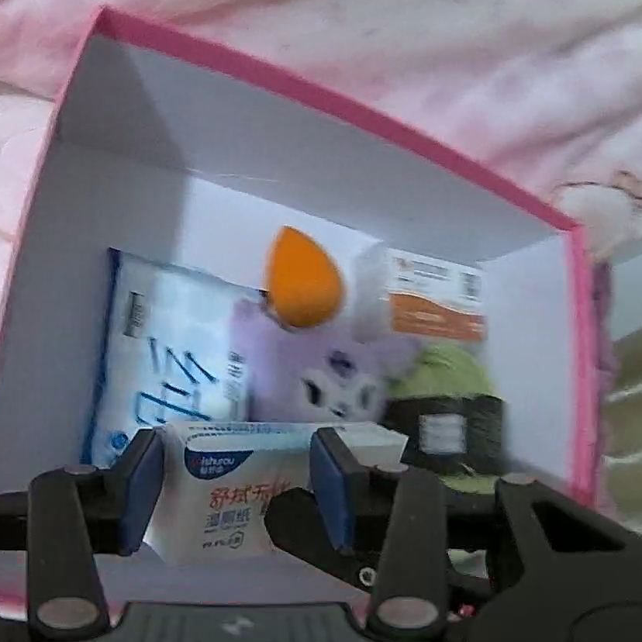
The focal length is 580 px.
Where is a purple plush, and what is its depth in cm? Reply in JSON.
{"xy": [336, 374], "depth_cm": 28.2}
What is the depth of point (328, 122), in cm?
24.4
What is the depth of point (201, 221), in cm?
30.9
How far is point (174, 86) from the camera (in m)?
0.231
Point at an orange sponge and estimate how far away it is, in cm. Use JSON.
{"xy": [301, 281], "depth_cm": 29.5}
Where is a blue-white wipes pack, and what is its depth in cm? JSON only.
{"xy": [150, 343], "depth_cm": 26.4}
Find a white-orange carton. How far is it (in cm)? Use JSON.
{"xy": [433, 296], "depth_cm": 32.9}
